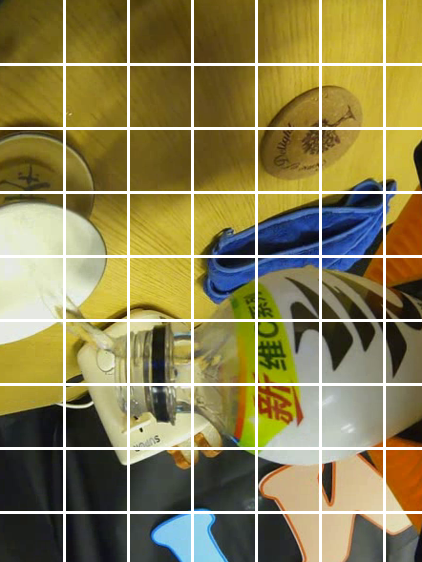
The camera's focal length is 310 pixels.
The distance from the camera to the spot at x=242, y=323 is 7.6 cm.
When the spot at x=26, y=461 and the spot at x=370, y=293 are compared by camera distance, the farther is the spot at x=26, y=461.
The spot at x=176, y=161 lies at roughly 18.1 cm from the camera.
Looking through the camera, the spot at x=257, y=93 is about 15.5 cm away.
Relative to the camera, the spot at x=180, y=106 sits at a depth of 14.4 cm.
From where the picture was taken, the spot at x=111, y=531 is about 48.7 cm away.
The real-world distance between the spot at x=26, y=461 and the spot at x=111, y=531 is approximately 32.2 cm.
